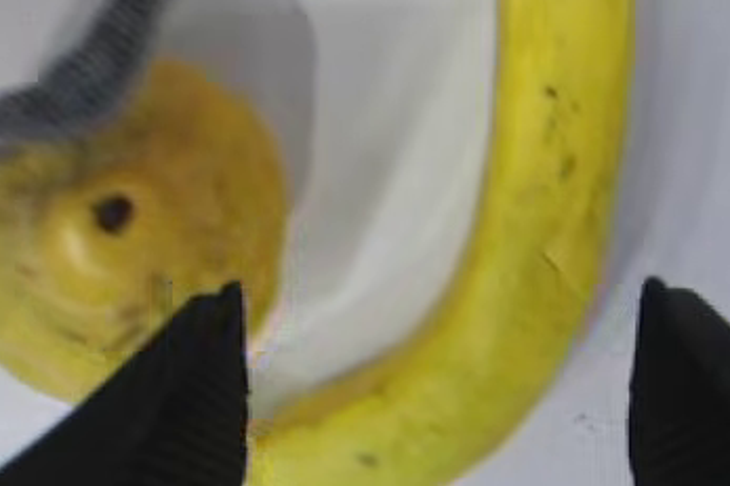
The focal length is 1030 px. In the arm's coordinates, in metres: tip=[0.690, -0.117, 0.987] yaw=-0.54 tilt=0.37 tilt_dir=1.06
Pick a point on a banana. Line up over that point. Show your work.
Banana: pixel (392, 430)
Going straight down, the gripper lands at: (432, 196)
Offset right in the image ~ -0.010 m
Offset up in the image ~ -0.051 m
Image right, in the arm's axes = (cos(yaw), sin(yaw)) = (cos(-0.54), sin(-0.54)) = (0.858, -0.514)
Image up, in the arm's axes = (-sin(yaw), cos(yaw)) = (0.514, 0.858)
Move = offset right * image right + offset up * image up = -0.010 * (0.858, -0.514) + (-0.051) * (0.514, 0.858) = (-0.035, -0.039) m
New position = tip + move = (0.690, -0.117) + (-0.035, -0.039) = (0.655, -0.156) m
Distance to move = sqrt((-0.035)**2 + (-0.039)**2) = 0.052 m
Lined up before the move (within 0.02 m)? 0.052 >= 0.02, so no
